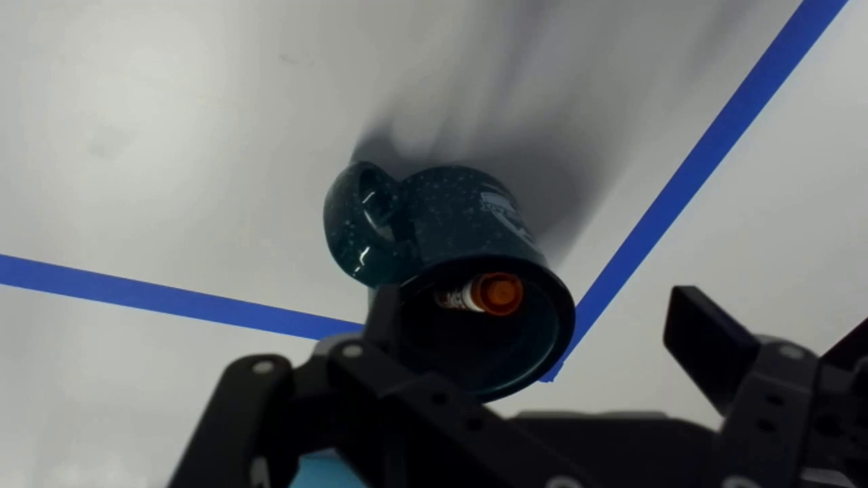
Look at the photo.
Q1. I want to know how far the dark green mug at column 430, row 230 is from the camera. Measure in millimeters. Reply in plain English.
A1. The dark green mug at column 430, row 230 sits 229 millimetres from the camera.

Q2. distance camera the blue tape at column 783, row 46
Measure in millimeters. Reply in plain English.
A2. Measured from the camera, the blue tape at column 783, row 46 is 262 millimetres away.

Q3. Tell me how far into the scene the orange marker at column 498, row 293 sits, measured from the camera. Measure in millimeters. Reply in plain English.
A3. The distance from the camera to the orange marker at column 498, row 293 is 199 millimetres.

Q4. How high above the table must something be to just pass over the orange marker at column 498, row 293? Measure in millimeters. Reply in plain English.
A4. Measured up from the table, the highest point of the orange marker at column 498, row 293 is at 109 millimetres.

